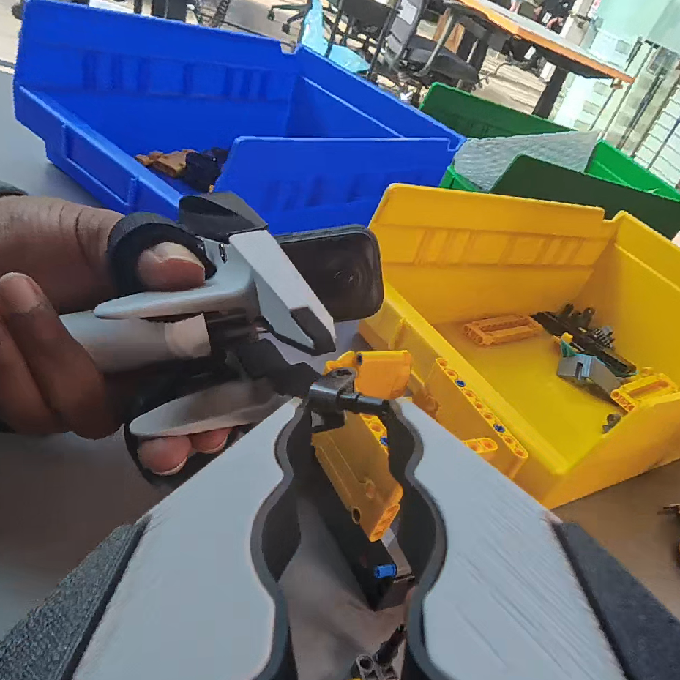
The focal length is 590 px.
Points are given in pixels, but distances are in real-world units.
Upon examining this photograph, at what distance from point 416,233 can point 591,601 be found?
1.207 feet

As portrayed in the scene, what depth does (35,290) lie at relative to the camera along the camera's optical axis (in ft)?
0.70

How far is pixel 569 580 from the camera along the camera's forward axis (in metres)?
0.08

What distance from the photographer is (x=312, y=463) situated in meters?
0.29

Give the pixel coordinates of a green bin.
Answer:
(604, 192)

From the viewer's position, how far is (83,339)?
0.22m

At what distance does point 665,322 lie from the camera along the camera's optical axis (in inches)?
20.43

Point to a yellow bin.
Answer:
(482,230)

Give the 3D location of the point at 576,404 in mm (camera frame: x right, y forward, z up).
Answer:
(182, 448, -54)

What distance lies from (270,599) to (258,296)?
0.12 metres

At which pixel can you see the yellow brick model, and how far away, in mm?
[357, 466], 241 mm

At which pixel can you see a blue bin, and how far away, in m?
[186,86], 0.578 m

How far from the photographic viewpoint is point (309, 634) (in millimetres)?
225

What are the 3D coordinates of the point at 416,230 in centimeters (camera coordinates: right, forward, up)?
(5.2, 42.6, 6.8)

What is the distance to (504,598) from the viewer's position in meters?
0.07

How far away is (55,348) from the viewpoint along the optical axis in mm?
209
